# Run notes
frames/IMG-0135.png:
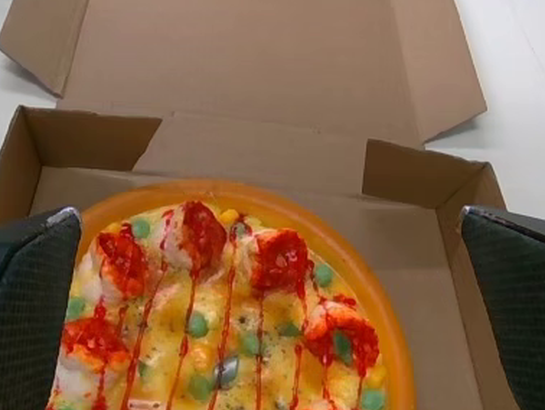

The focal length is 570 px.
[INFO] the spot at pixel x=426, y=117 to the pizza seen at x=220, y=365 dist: 21.0 cm
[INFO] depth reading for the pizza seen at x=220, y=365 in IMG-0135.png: 23.6 cm
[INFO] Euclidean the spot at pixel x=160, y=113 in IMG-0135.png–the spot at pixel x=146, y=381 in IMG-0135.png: 15.9 cm
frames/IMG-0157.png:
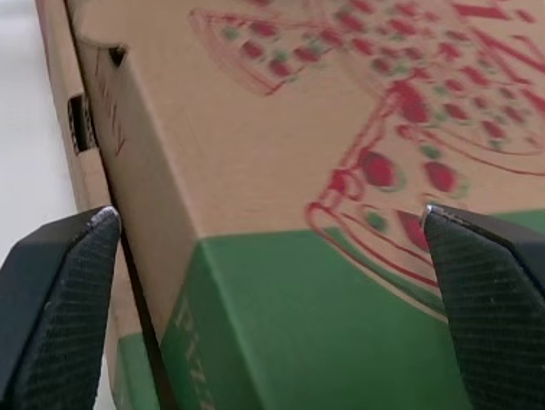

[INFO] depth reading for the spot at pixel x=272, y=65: 15.0 cm
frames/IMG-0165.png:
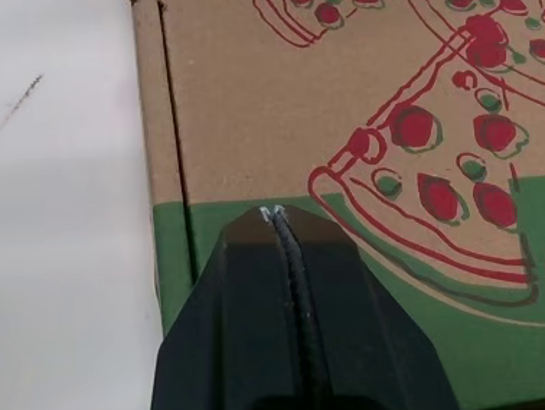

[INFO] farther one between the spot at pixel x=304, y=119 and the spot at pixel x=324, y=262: the spot at pixel x=304, y=119
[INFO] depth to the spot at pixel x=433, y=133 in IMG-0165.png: 12.2 cm
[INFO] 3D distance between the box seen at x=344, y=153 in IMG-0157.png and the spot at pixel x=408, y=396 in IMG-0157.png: 5.9 cm
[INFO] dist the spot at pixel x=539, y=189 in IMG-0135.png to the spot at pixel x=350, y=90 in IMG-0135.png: 12.7 cm
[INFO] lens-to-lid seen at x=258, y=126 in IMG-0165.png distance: 11.5 cm
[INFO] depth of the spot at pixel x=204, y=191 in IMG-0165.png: 10.7 cm
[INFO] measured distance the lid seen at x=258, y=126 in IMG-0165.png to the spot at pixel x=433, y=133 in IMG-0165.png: 3.8 cm
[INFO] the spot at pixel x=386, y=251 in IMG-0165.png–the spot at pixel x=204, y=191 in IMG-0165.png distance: 3.6 cm
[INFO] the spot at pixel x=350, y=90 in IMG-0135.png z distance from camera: 36.4 cm
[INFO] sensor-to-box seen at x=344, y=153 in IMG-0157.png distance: 13.8 cm
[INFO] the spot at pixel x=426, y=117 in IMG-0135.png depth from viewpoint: 36.1 cm
